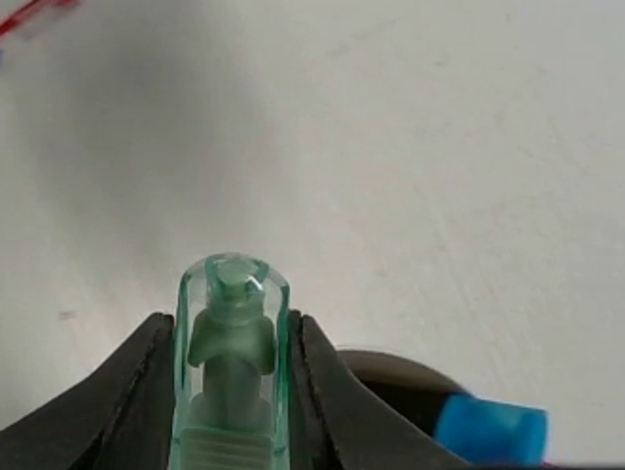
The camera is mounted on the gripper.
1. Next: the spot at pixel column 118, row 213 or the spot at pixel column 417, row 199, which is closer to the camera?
The spot at pixel column 118, row 213 is nearer the lens.
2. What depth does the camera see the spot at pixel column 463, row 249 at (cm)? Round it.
I'd estimate 39 cm.
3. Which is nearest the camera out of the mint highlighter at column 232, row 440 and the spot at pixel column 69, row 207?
It's the mint highlighter at column 232, row 440.
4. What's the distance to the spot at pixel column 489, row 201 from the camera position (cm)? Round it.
40 cm, roughly.
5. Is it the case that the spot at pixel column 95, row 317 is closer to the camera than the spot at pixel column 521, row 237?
yes
